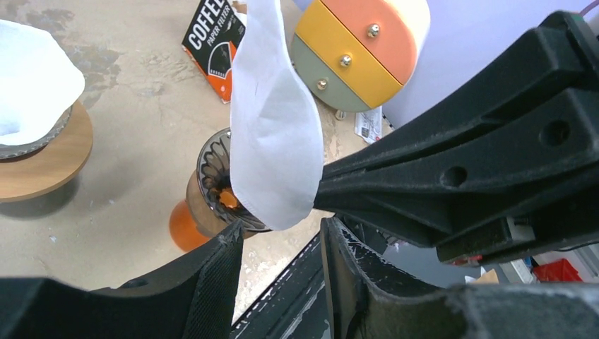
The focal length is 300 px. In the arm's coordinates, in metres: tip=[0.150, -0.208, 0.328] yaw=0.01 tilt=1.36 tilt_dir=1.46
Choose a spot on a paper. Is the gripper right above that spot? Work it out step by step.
Paper: pixel (277, 147)
Spot straight below the gripper: (169, 291)
Gap right in the image ≈ -0.019 m (measured in the arm's xy plane; from this camera angle, the point appears right of the landing spot)
Gap up in the image ≈ 0.024 m
Image right, in the arm's axes = (cos(yaw), sin(yaw)) = (cos(0.01), sin(0.01)) = (1.000, 0.010)
Image up, in the arm's axes = (-sin(yaw), cos(yaw)) = (-0.010, 1.000)
Move = gap right * image right + gap up * image up = -0.019 * (1.000, 0.010) + 0.024 * (-0.010, 1.000) = (-0.019, 0.024) m
New position = tip + move = (0.150, -0.208) + (-0.019, 0.024) = (0.131, -0.184) m
Length of the move = sqrt((-0.019)^2 + 0.024^2) = 0.031 m
Lined up (within 0.02 m)? 0.031 >= 0.02, so no
